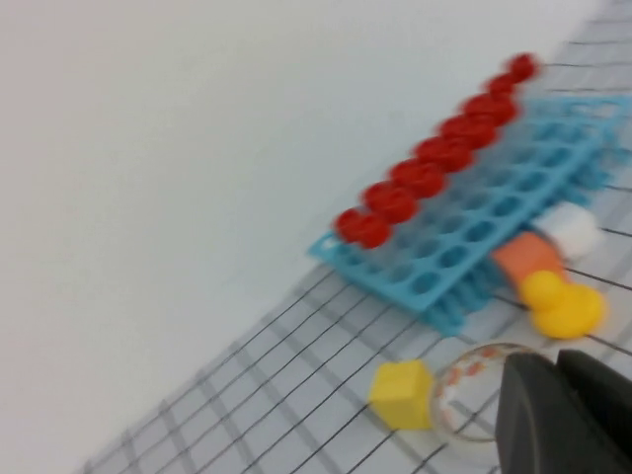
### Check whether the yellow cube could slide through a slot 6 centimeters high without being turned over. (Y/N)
Y.

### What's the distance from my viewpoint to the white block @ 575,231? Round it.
46 centimeters.

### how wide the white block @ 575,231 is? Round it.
4 centimeters.

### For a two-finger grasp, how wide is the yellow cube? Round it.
4 centimeters.

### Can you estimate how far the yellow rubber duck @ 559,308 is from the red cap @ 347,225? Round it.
17 centimeters.

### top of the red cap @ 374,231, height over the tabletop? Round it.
10 centimeters.

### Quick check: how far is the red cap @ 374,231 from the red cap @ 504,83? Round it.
19 centimeters.

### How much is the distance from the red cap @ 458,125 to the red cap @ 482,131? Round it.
3 centimeters.

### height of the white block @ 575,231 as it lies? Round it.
3 centimeters.

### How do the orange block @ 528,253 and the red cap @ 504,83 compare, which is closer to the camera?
The orange block.

